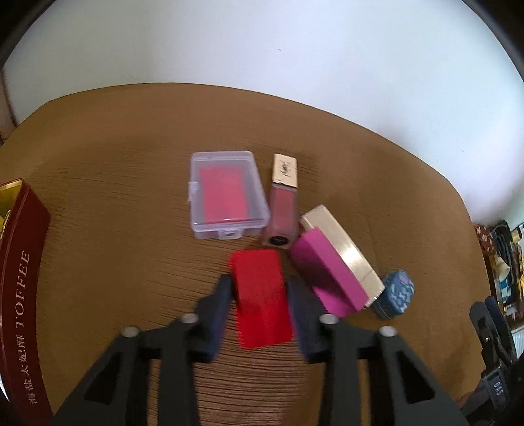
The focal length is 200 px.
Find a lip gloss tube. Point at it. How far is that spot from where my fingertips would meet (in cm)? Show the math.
Where the fingertips would meet: pixel (259, 276), depth: about 13.1 cm
Lip gloss tube: pixel (283, 200), depth: about 17.4 cm
Forward = object depth - fingertip depth = 17.4 - 13.1 = 4.3 cm
Right of the fingertips: about 2.1 cm
Down from the fingertips: about -5.5 cm
Total distance = sqrt(forward^2 + right^2 + down^2) = sqrt(4.3^2 + 2.1^2 + (-5.5)^2) = 7.3 cm
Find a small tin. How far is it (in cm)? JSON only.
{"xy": [395, 293], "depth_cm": 14.2}
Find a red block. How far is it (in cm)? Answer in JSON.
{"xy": [262, 298], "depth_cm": 11.0}
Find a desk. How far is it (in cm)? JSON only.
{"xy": [115, 229], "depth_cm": 14.3}
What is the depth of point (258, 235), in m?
0.168
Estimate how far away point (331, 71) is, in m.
0.244
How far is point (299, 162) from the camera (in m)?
0.231
